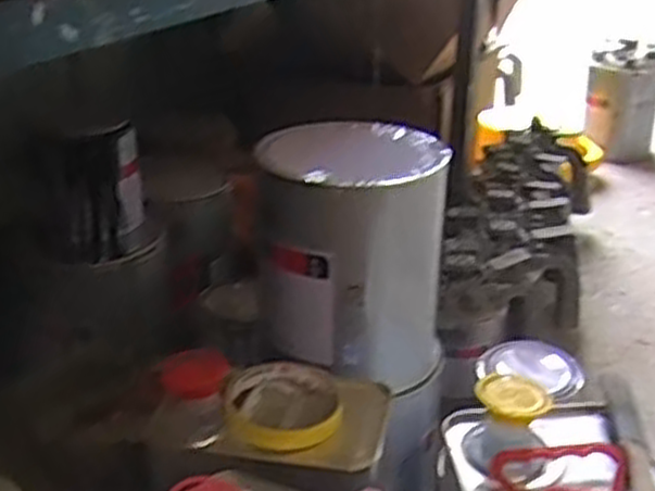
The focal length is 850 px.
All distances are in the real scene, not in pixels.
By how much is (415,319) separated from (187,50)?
753 mm

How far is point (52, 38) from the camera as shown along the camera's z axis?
517 millimetres

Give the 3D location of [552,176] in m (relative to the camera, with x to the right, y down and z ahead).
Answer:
(0.372, -0.114, 1.392)

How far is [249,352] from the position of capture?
89.2 centimetres

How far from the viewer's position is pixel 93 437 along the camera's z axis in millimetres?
718

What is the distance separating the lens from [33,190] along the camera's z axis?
0.887m

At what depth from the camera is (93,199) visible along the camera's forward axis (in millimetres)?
830

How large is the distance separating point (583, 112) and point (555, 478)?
1.440m

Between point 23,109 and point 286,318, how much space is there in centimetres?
36.6

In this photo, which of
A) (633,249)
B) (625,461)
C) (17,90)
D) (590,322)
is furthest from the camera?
(633,249)

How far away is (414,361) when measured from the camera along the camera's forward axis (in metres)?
0.721

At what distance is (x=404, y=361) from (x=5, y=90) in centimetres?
48.5

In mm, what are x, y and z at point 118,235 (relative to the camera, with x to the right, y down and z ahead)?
(-208, -10, 859)

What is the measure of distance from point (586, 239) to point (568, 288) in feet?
0.662

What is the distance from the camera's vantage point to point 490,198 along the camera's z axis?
1.428m

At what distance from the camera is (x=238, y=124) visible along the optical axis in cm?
136.0

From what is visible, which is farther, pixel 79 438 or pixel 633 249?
pixel 633 249

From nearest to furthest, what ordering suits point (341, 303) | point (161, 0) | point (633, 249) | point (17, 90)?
1. point (161, 0)
2. point (341, 303)
3. point (17, 90)
4. point (633, 249)

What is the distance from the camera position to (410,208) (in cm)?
67.2

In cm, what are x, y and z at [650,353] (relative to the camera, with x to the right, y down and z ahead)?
(44.3, 14.8, 115.2)

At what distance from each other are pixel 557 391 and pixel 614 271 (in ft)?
1.652

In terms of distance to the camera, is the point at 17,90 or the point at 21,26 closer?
the point at 21,26

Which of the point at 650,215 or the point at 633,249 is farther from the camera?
the point at 650,215
